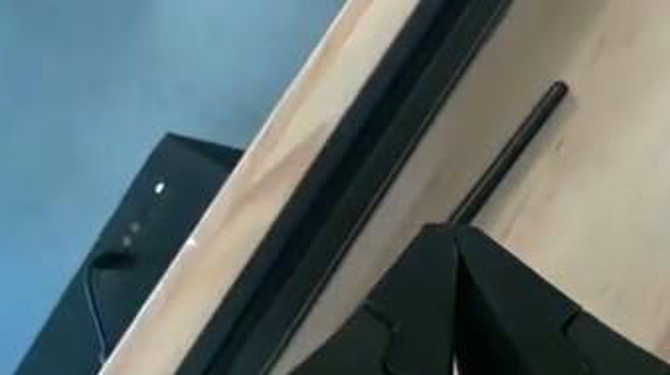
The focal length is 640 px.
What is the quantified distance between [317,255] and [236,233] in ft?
0.083

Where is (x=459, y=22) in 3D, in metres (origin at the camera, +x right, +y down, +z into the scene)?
(0.034, -0.045, 0.169)

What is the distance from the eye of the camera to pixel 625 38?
17.4 centimetres

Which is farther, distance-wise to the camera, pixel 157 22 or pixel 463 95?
pixel 157 22

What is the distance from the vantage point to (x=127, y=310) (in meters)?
0.559

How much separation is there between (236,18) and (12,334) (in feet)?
2.121

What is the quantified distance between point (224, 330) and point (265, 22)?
0.945 m

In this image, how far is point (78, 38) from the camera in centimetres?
114.3

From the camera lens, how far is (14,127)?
3.797 feet

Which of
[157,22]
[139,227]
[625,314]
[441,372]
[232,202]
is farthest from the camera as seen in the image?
[157,22]

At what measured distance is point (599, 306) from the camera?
0.560 feet

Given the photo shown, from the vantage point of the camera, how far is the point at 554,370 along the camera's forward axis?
0.061 metres

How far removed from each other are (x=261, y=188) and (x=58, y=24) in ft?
3.651

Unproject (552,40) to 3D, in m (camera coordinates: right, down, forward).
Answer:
(0.063, -0.043, 0.179)

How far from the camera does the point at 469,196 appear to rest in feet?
0.588

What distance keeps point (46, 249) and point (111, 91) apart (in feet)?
0.942

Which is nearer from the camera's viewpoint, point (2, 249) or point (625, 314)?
point (625, 314)

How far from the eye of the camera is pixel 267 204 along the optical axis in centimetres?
17.9

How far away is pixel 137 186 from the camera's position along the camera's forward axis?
0.611 metres

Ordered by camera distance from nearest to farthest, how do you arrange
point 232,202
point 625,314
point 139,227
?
1. point 625,314
2. point 232,202
3. point 139,227

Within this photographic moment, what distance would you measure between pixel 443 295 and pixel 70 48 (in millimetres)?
1194

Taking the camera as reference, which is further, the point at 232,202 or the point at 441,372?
the point at 232,202

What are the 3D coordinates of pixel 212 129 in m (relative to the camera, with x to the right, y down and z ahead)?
(-0.198, -0.097, 1.072)
